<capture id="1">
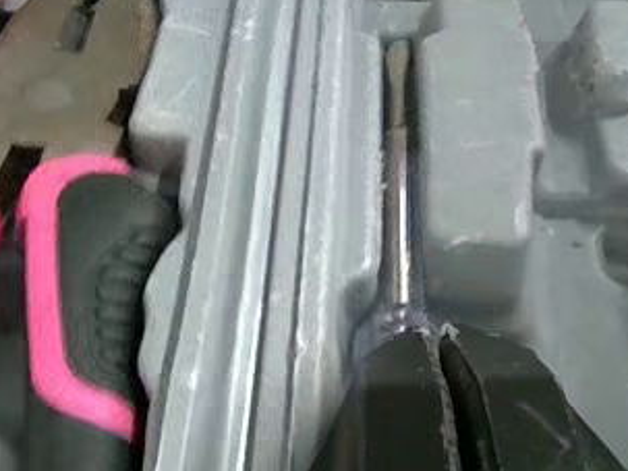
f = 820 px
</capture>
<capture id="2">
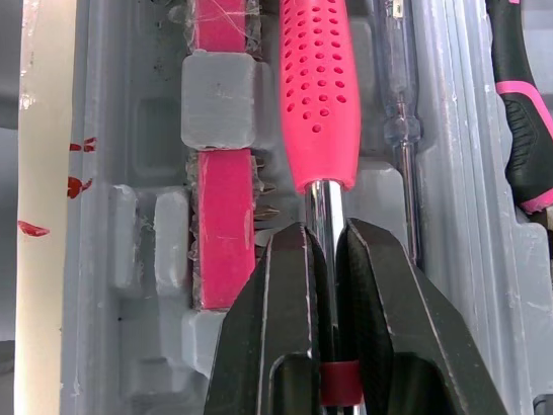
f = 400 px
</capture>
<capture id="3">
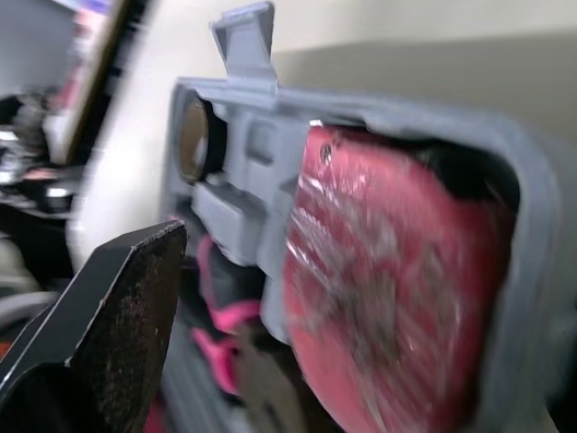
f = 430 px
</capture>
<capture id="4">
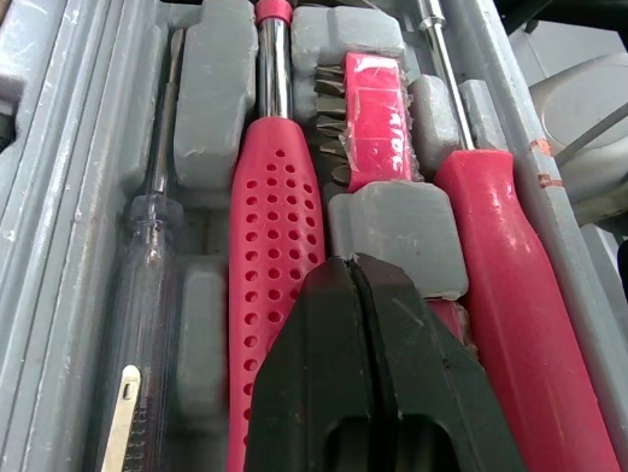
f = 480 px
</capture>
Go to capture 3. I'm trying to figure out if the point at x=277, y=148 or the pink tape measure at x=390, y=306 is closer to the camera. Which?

pink tape measure at x=390, y=306

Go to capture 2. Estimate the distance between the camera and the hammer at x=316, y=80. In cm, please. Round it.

10

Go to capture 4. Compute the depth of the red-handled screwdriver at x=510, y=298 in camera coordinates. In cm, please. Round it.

11

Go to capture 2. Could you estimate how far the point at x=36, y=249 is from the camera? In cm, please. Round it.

13

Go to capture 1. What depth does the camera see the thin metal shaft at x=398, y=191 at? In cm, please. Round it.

13

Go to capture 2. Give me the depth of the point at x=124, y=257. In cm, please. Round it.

12

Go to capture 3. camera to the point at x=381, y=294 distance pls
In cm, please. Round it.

7

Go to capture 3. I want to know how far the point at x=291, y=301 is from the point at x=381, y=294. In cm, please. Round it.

3

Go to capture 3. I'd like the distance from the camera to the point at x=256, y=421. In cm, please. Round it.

13

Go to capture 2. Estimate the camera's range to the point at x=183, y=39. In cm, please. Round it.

13

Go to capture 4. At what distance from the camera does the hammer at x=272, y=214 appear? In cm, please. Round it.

11

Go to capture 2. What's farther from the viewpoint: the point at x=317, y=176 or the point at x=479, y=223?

point at x=479, y=223

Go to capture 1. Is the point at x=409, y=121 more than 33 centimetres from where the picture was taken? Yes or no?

No

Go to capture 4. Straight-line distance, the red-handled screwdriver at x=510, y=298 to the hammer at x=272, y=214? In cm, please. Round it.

6

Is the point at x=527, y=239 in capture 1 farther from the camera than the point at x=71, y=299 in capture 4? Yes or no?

Yes

